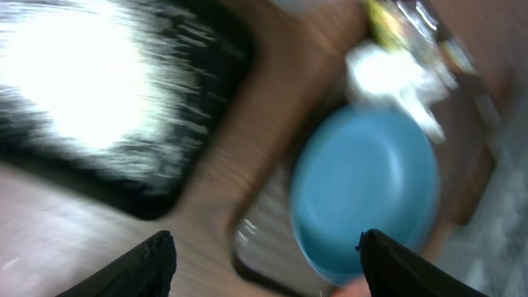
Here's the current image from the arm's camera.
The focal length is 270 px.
forward distance from the jaw tips along the approach axis to the small light-blue bowl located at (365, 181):
23cm
the small light-blue bowl L/R of the gripper:
right
